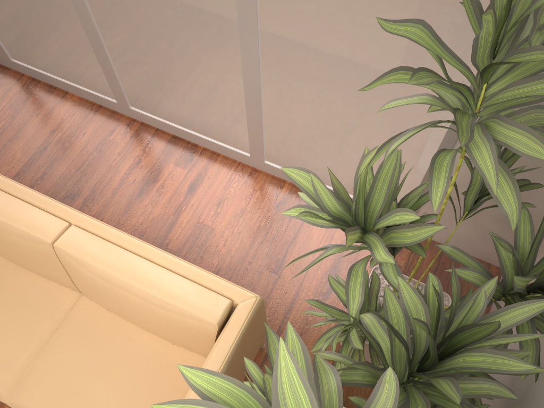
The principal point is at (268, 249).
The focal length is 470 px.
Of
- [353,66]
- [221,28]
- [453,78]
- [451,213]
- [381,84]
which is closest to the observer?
[381,84]

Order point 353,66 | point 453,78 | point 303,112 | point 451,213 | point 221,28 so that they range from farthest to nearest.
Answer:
point 451,213, point 303,112, point 221,28, point 353,66, point 453,78

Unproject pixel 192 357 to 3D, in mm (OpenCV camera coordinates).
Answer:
(-360, 506, 2201)

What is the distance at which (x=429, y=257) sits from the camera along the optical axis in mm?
2814

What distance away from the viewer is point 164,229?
2.93m

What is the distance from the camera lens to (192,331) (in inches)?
76.5

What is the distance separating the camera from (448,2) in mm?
1578

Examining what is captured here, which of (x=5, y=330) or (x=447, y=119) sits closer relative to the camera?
(x=447, y=119)

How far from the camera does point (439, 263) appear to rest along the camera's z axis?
9.18 feet

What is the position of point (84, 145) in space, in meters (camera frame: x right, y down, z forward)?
(-1.26, -0.71, 3.21)

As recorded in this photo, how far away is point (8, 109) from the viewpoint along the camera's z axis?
335 cm

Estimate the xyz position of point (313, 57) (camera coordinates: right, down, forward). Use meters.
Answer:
(0.20, -0.84, 2.06)

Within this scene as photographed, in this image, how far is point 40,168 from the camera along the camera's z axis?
10.3ft

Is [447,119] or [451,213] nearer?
[447,119]

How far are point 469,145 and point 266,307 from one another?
5.62 feet

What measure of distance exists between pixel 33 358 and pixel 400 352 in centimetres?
170

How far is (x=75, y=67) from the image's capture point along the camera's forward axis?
306 centimetres

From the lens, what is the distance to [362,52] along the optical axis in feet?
6.27

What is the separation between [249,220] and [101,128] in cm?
128

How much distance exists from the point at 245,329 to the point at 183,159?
1644 millimetres

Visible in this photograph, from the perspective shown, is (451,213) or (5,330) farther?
(451,213)

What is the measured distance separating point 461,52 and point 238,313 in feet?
4.22

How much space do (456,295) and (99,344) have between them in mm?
1667
